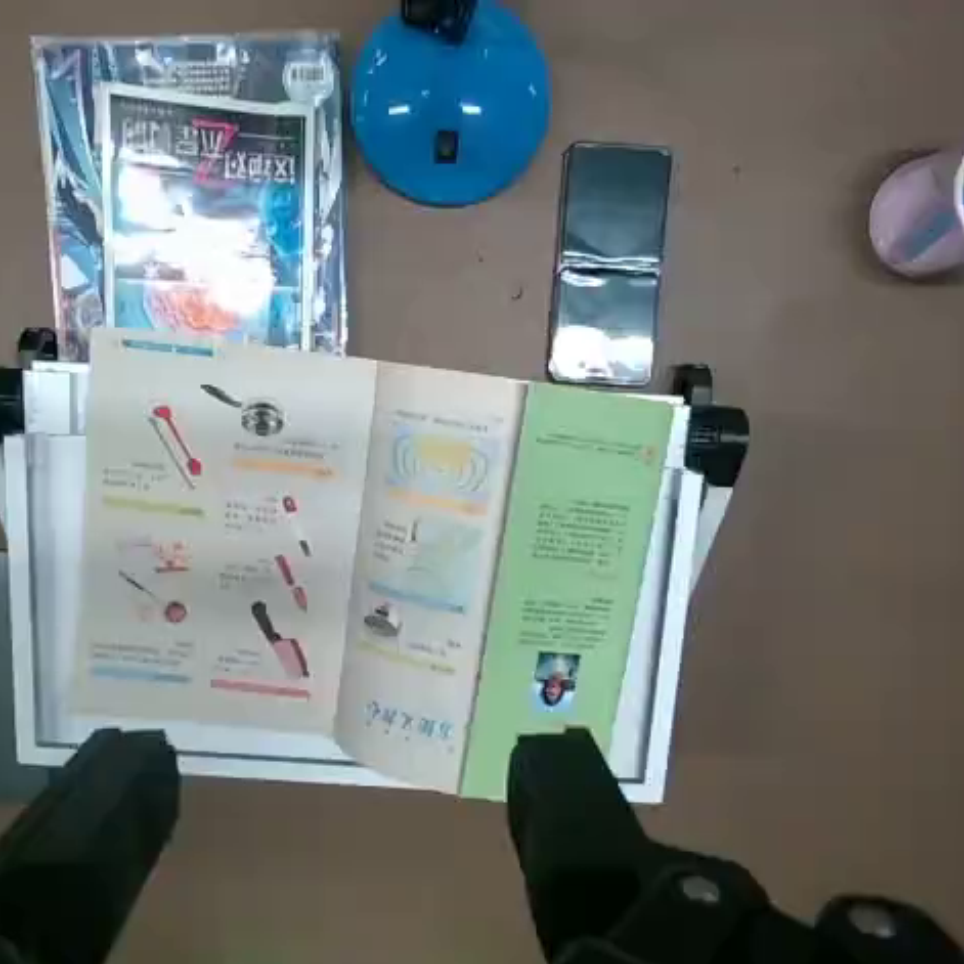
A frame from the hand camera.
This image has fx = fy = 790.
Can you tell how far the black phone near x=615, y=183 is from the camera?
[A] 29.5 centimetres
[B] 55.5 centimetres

[B] 55.5 centimetres

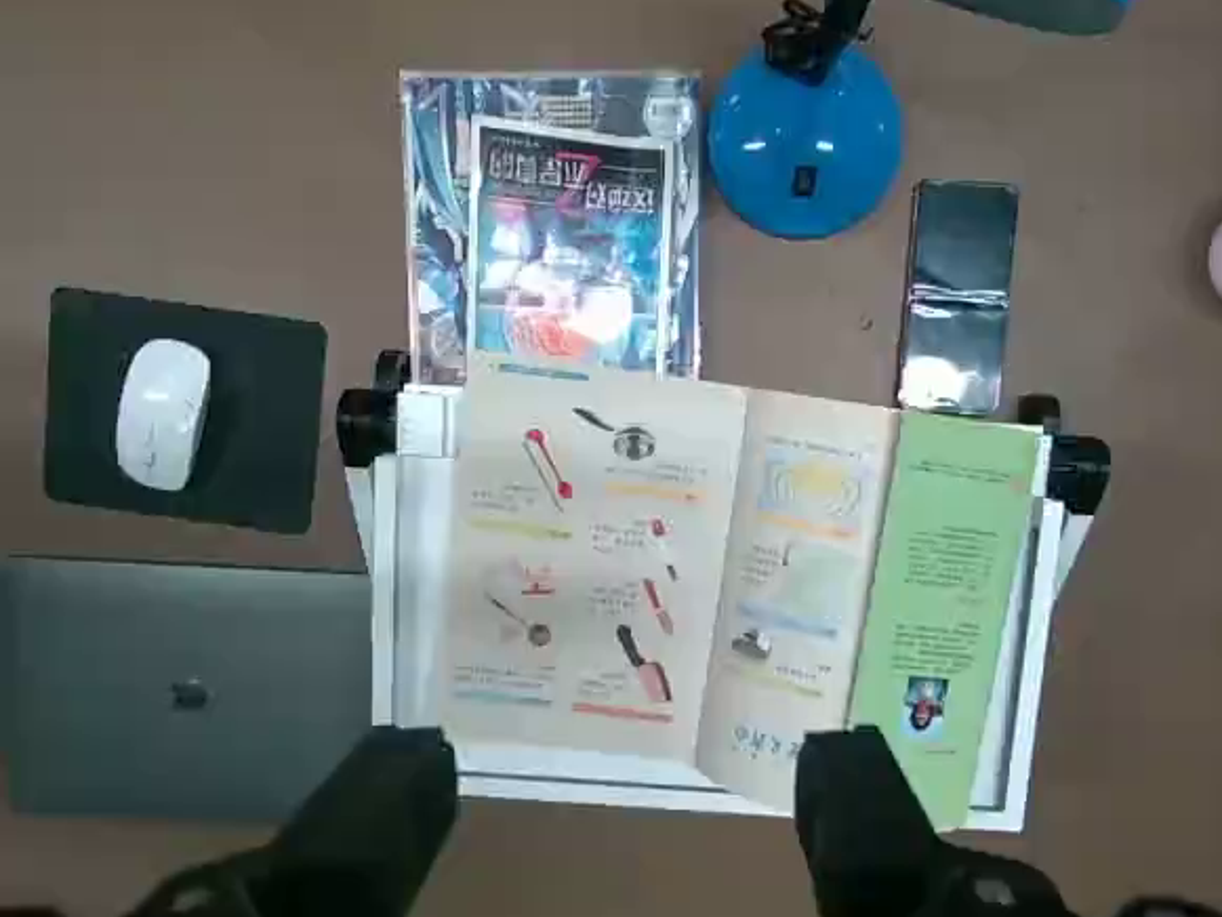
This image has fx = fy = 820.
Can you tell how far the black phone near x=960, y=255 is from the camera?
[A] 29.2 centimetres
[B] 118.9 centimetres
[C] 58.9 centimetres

[C] 58.9 centimetres

